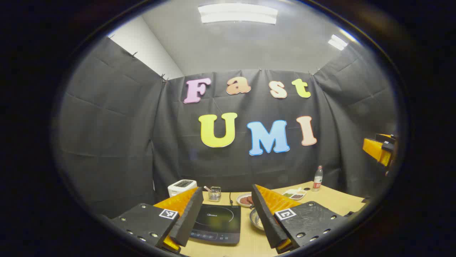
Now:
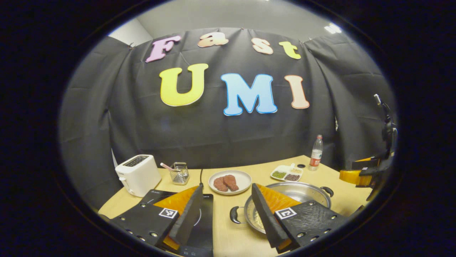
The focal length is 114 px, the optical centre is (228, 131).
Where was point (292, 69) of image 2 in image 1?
[303, 109]
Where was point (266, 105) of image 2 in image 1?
[281, 146]
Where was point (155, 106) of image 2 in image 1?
[195, 144]
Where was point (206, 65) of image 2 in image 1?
[235, 115]
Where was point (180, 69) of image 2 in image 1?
[215, 116]
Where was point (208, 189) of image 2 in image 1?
[236, 203]
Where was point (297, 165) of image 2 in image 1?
[303, 189]
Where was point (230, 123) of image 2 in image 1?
[253, 160]
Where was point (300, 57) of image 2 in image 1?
[309, 94]
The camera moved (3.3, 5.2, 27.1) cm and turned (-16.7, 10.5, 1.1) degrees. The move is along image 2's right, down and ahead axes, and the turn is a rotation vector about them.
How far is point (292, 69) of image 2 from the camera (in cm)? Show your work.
Same point in image 1: (303, 109)
Lens distortion: too large to triangulate
Estimated depth ≈ 70.9 cm
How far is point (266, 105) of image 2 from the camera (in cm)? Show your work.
Same point in image 1: (281, 146)
Lens distortion: too large to triangulate
Estimated depth ≈ 72.6 cm
